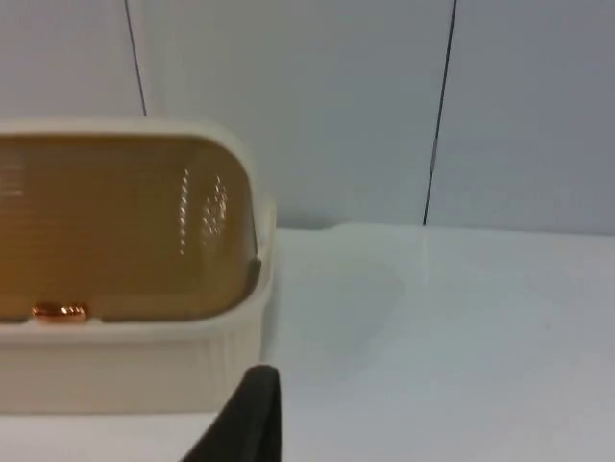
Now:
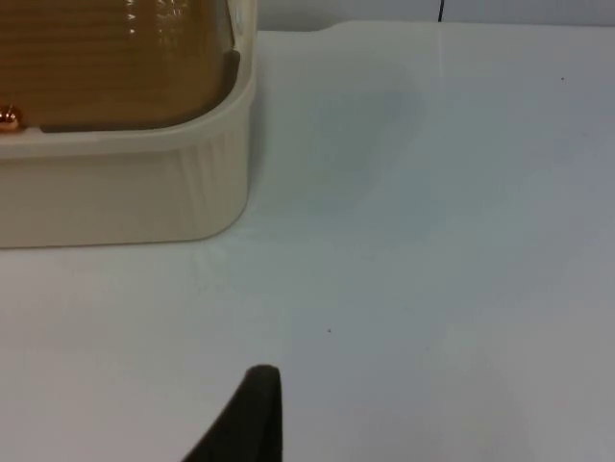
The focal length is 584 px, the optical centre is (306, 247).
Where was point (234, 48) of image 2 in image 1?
[257, 256]
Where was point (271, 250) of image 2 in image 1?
hidden
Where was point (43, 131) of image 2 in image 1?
[103, 321]
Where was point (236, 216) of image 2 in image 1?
hidden
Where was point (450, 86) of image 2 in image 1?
[434, 280]
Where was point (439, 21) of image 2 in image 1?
[424, 225]
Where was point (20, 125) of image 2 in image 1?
[86, 316]
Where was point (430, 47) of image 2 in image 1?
[416, 246]
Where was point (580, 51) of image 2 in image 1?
[544, 254]
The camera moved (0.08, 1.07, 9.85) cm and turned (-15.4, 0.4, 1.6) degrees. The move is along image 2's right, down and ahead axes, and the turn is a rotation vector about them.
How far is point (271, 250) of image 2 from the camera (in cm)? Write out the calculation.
In image 1: hidden, so can't triangulate
Estimated depth ≈ 49.6 cm
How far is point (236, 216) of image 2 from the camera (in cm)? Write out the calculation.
In image 1: hidden, so can't triangulate
Estimated depth ≈ 51.1 cm
